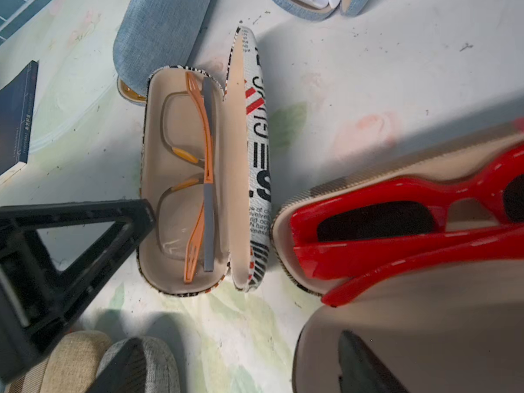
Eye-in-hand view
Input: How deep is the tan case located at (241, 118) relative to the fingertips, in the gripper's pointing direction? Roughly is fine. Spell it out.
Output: ten centimetres
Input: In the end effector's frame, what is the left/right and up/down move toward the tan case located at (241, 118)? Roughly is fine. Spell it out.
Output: left: zero centimetres, then up: four centimetres
